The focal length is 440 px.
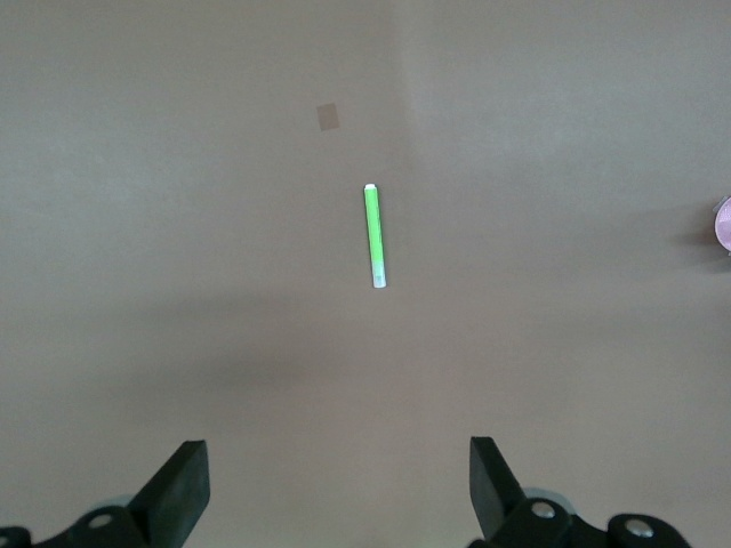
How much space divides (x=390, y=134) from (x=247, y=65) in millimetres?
193

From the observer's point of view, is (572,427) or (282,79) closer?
(282,79)

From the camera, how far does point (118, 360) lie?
0.604m

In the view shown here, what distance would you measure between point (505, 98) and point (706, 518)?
661mm

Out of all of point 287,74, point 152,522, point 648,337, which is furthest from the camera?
point 648,337

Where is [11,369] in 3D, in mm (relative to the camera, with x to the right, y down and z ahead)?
(-494, 125, 607)

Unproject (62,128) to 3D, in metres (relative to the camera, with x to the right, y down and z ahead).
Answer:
(-0.386, -0.189, 0.551)

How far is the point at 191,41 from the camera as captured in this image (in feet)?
1.747

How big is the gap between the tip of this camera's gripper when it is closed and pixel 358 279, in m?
0.423

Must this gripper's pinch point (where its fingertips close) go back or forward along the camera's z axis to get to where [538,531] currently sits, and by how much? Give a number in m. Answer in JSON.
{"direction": "back", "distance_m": 0.068}

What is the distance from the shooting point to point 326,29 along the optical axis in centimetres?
52.9

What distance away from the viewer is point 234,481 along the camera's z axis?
24.96 inches

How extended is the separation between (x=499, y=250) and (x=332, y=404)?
0.307 metres

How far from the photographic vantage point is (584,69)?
534mm

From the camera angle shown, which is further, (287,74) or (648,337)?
(648,337)

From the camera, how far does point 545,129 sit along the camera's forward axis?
547 millimetres

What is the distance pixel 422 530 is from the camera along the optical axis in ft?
2.117

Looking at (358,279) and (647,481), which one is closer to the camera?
(358,279)

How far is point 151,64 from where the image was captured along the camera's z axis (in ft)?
1.763

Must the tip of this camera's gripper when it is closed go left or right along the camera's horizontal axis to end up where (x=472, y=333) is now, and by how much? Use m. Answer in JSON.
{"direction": "right", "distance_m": 0.149}

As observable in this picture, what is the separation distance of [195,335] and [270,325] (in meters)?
0.102

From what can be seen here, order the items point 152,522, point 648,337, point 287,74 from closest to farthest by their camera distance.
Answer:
point 152,522 < point 287,74 < point 648,337

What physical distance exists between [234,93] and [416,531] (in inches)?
25.71

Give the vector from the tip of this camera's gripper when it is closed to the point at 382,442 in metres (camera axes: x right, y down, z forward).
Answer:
(0.029, 0.168, 0.457)

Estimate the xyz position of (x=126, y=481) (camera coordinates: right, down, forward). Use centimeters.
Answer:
(-35.2, 29.3, 63.5)

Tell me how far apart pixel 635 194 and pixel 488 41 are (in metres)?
0.267

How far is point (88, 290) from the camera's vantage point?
587mm
